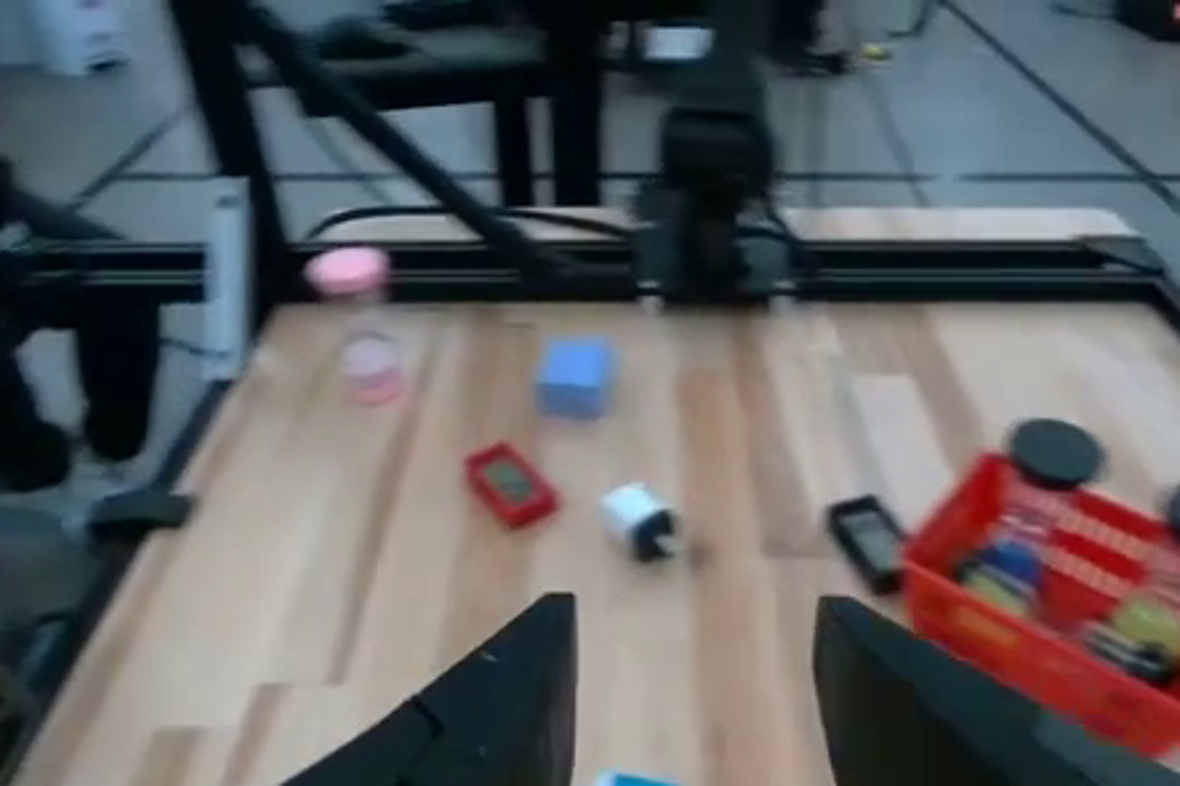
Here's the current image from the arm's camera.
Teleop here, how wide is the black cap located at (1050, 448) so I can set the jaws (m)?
0.044 metres
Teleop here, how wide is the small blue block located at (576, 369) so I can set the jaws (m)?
0.049 metres
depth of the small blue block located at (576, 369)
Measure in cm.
59.7 centimetres
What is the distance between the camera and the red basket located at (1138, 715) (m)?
0.381 metres
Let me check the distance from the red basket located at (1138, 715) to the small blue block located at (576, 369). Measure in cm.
38.3 centimetres
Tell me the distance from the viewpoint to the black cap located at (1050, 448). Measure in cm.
41.4 centimetres
